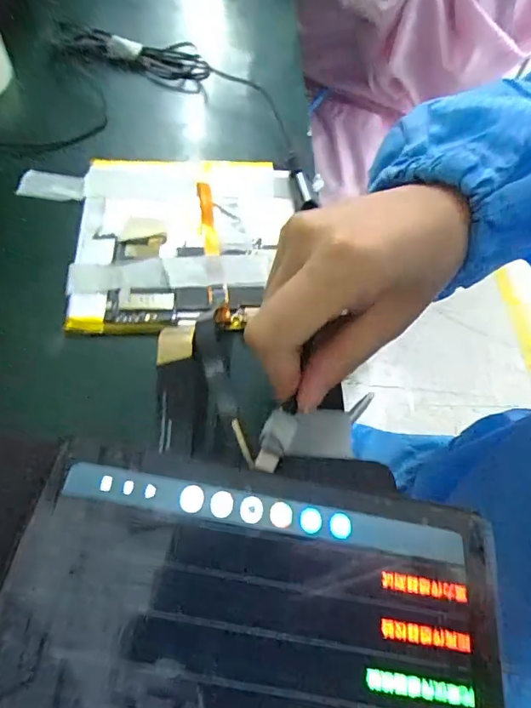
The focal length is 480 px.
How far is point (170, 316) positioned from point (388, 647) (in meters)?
0.158

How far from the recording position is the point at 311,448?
20.6 cm

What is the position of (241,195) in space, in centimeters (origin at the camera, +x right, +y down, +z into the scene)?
(-1.4, -9.2, 27.8)

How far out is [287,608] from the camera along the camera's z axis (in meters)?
0.146

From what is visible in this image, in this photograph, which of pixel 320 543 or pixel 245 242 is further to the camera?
pixel 245 242

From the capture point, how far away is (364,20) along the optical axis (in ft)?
1.671

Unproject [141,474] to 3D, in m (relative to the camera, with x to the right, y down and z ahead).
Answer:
(-0.042, 0.041, 0.162)

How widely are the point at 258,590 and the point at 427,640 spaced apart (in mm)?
53

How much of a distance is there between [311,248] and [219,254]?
0.323 feet

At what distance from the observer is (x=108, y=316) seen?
226mm

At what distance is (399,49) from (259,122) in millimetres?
237

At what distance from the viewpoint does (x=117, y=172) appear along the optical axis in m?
0.284

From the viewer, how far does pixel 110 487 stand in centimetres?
15.9

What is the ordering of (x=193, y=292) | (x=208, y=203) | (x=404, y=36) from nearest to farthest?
(x=193, y=292) < (x=208, y=203) < (x=404, y=36)

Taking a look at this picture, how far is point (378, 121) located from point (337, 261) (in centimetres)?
55.9

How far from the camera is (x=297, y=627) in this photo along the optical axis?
144 millimetres

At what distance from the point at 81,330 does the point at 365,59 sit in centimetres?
52.3

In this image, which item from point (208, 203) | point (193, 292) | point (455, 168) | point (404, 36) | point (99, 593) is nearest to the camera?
point (99, 593)

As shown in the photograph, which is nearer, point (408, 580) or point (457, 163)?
point (408, 580)

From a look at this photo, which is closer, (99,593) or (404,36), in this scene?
(99,593)

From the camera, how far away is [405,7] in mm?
458

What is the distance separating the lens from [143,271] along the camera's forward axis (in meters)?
0.239

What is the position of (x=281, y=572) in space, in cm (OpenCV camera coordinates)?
(0.5, 6.9, 15.1)
